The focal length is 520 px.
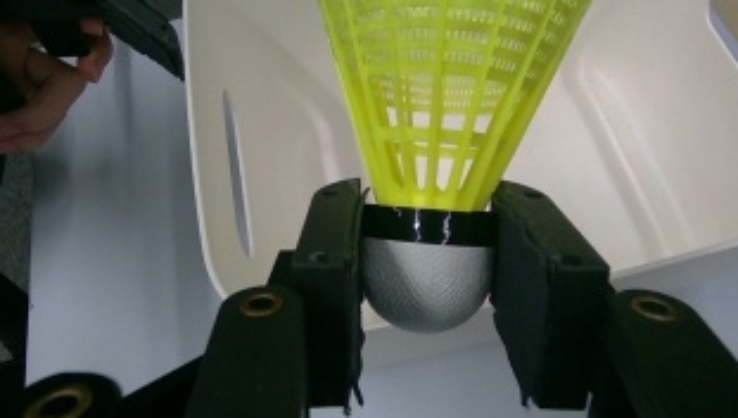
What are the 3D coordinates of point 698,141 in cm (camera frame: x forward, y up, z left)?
(28.7, 3.8, -18.7)

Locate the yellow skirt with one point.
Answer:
(459,29)

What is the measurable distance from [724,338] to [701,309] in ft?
0.060

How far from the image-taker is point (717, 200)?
280mm

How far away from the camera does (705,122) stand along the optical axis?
0.278 meters

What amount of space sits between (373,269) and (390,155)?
20 millimetres

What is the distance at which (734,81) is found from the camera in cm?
25.5

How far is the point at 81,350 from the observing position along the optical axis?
30.5 cm

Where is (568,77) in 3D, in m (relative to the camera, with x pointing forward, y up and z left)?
(0.346, 0.090, -0.136)

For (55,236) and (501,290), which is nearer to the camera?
(501,290)

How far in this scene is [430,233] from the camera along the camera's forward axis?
0.284 ft

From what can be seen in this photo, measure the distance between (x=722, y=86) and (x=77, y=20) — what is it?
1.042 feet

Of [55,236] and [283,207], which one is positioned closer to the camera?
[283,207]

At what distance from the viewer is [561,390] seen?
77 mm

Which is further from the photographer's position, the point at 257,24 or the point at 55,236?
the point at 55,236

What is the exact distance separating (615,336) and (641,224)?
0.275m

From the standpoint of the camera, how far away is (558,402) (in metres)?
0.078

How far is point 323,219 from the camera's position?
0.288 ft
